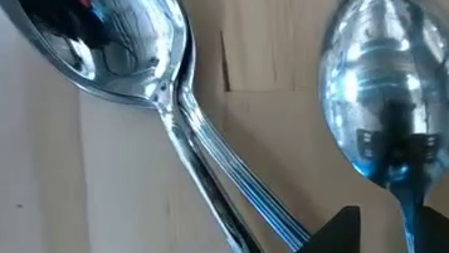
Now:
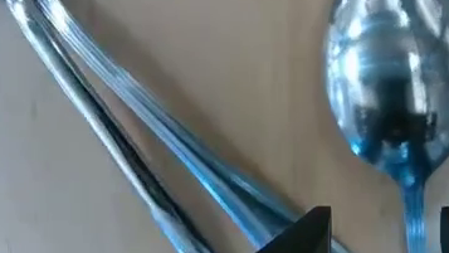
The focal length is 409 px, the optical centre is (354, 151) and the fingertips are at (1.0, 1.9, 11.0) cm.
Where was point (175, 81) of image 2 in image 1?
[292, 177]
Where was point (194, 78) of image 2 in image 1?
[310, 176]
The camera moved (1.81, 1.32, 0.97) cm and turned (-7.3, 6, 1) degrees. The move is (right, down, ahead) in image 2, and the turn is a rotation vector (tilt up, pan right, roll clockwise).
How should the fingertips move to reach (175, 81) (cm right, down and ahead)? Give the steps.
In image 1: (292, 177)
Lens distortion: small
Corrected for the turn = (292, 177) rotated by (7.3, -6, -1) degrees = (247, 126)
Shift in x = 247 - 175 = 72 px
Pixels from centre = 247 - 354 = -107 px
Depth = (focal length * move right - pixels from centre * move ahead) / shift = (409 * 1.81 - (-107) * 0.97) / 72 = (740.29 - (-103.79)) / 72 = 844.08 / 72 = 11.7 cm
Right of the camera = (x - centre x) * depth / focal length = (175 - 354) * 11.7 / 409 = -5.1 cm
Down from the camera = (y - centre y) * depth / focal length = (81 - 151) * 11.7 / 409 = -2.0 cm
Offset = (right, down, depth) - fingertips = (-5.1, -2.0, 11.7) - (1.0, 1.9, 11.0) = (-6.1, -3.9, 0.7) cm
Would the fingertips close on that exact spot? no
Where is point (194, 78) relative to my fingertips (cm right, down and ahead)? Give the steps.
In image 1: (310, 176)
Lens distortion: small
Corrected for the turn = (310, 176) rotated by (7.3, -6, -1) degrees = (266, 125)
Shift in x = 266 - 194 = 72 px
Pixels from centre = 266 - 354 = -88 px
Depth = (focal length * move right - pixels from centre * move ahead) / shift = (409 * 1.81 - (-88) * 0.97) / 72 = (740.29 - (-85.36)) / 72 = 825.65 / 72 = 11.5 cm
Right of the camera = (x - centre x) * depth / focal length = (194 - 354) * 11.5 / 409 = -4.5 cm
Down from the camera = (y - centre y) * depth / focal length = (78 - 151) * 11.5 / 409 = -2.1 cm
Offset = (right, down, depth) - fingertips = (-4.5, -2.1, 11.5) - (1.0, 1.9, 11.0) = (-5.5, -4.0, 0.5) cm
Would the fingertips close on that exact spot? no
